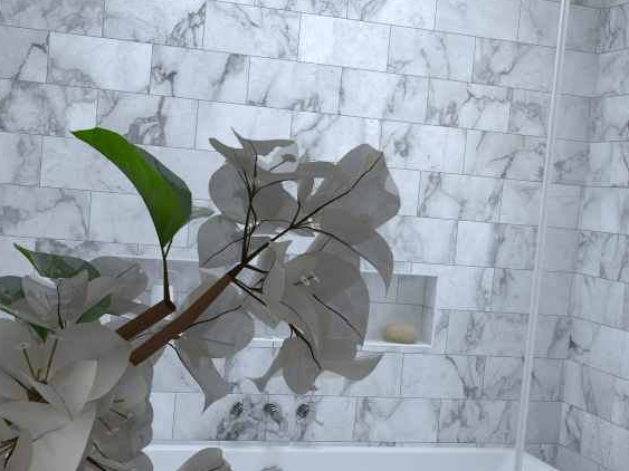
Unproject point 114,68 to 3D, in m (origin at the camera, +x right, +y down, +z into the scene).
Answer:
(-1.13, -0.94, 5.58)

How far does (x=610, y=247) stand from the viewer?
16.7 feet

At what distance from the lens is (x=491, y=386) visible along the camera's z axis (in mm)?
4917

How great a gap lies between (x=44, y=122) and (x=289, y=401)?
6.82 ft

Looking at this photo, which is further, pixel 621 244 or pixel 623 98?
pixel 623 98

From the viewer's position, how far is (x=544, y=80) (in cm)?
560

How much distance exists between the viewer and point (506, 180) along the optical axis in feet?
17.7

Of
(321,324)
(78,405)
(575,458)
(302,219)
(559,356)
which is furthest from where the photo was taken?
(559,356)

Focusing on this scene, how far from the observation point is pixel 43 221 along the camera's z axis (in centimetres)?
529

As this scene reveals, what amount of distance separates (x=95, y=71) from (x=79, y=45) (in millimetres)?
185

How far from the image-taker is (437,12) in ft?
18.8

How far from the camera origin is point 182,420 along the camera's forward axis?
16.0 feet

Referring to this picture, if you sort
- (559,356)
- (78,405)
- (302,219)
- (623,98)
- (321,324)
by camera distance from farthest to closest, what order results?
(623,98), (559,356), (302,219), (321,324), (78,405)

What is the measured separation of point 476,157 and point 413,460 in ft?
5.64

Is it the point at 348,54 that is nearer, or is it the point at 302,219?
the point at 302,219

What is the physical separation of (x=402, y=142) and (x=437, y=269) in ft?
2.51

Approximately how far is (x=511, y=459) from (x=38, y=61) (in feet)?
10.9

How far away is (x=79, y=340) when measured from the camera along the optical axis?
36 centimetres

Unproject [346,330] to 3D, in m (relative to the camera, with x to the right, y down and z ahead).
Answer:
(0.01, 0.04, 0.41)

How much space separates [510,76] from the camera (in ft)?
18.4

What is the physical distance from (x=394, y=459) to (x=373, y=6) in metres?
2.60

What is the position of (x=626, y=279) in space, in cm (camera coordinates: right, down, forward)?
(154, 22, 491)
